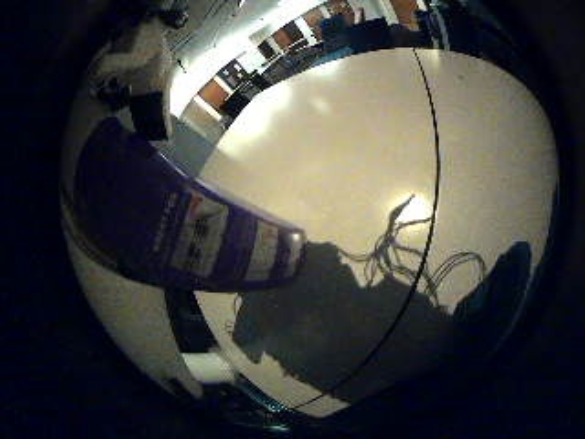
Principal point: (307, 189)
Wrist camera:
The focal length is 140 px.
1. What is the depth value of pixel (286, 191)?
19cm.
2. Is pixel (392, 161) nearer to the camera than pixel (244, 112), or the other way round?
Pixel (392, 161).
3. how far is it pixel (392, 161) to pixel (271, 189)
17cm.
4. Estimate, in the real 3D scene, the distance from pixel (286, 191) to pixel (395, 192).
13cm.
